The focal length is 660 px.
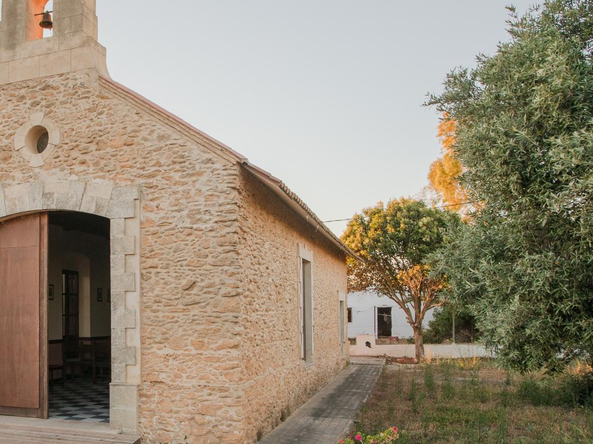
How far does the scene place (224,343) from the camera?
23.0 ft

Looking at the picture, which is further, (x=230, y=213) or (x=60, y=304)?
(x=60, y=304)

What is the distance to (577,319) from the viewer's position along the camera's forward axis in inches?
300

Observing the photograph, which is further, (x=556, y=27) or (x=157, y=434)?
(x=556, y=27)

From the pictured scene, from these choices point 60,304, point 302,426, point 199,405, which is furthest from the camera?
point 60,304

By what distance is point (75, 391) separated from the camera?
1046 centimetres

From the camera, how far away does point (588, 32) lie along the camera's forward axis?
8.53m

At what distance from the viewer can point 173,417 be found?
708 cm

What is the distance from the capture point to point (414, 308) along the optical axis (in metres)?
23.3

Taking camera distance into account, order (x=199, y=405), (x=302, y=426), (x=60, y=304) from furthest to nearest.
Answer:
(x=60, y=304) → (x=302, y=426) → (x=199, y=405)

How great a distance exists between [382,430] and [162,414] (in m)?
3.01

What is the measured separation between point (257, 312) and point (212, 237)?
1.25 metres

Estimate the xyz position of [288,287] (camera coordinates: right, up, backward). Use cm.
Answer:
(-15, -97, -985)

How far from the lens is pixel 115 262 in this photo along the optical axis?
7.37 metres

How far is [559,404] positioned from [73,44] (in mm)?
9441

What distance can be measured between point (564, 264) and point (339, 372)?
907 centimetres

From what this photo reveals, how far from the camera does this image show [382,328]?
31.0 meters

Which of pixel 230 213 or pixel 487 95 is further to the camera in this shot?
pixel 487 95

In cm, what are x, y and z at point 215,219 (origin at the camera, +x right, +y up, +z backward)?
(-89, 3, -715)

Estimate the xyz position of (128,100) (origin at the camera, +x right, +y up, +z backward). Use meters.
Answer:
(-1.99, 1.45, -7.60)

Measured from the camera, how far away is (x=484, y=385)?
13.9m

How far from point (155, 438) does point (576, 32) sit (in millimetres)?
6991

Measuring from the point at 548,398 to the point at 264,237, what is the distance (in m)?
6.26
